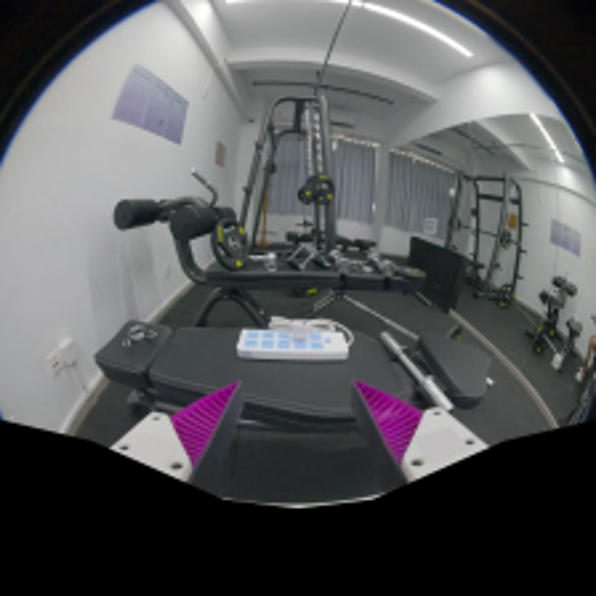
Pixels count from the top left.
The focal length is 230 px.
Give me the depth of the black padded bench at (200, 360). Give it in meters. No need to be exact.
Around 0.6 meters.

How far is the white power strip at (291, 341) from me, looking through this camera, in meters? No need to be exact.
Around 0.6 meters.

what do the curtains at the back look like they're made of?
they look like they're made of grey fabric.

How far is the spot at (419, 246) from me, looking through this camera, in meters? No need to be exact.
Around 3.0 meters.

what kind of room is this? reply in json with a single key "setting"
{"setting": "gym"}

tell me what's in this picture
a wide-angle view past two gripper fingers with magenta ribbed pads, showing a white power strip lying on a black padded bench, with weight equipment, curtained windows and a big mirror behind it.

